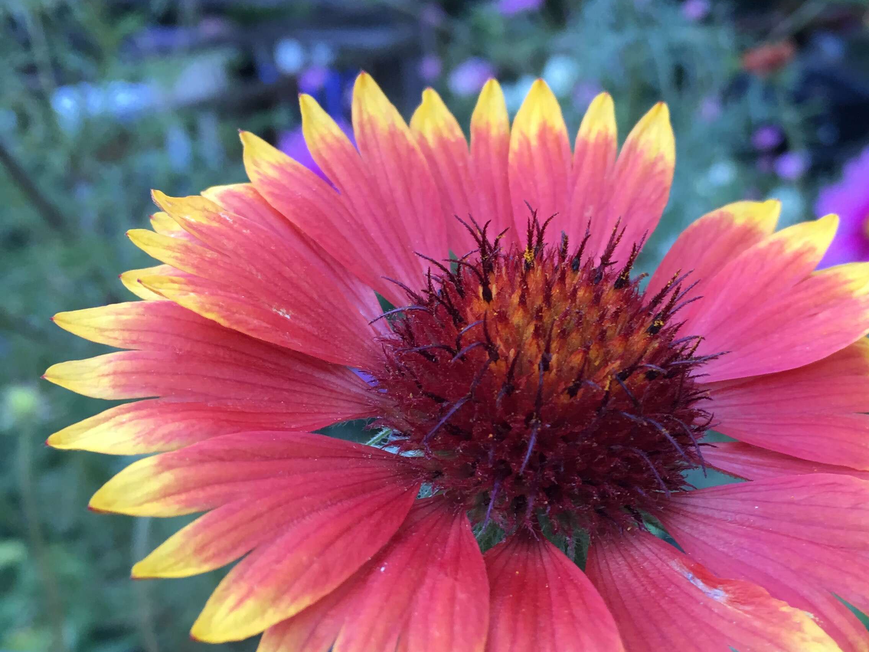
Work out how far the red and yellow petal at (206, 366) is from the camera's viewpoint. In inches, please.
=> 3.6 inches
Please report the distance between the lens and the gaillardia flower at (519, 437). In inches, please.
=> 3.9 inches
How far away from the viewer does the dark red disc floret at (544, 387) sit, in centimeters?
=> 10.0 centimeters
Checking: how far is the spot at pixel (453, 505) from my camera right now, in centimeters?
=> 9.8 centimeters
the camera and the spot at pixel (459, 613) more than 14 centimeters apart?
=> no
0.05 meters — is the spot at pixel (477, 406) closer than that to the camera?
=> no
